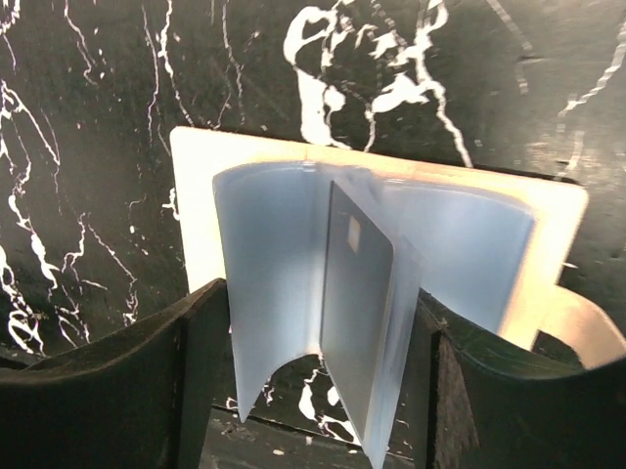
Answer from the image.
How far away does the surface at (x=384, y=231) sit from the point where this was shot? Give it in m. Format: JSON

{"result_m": 0.13}

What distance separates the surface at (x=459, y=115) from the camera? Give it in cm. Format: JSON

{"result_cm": 14}

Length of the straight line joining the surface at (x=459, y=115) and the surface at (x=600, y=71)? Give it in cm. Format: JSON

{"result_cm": 4}

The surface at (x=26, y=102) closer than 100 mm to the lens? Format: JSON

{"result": false}

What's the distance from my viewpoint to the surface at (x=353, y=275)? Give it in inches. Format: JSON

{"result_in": 6}

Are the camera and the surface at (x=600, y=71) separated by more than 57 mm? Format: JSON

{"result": true}

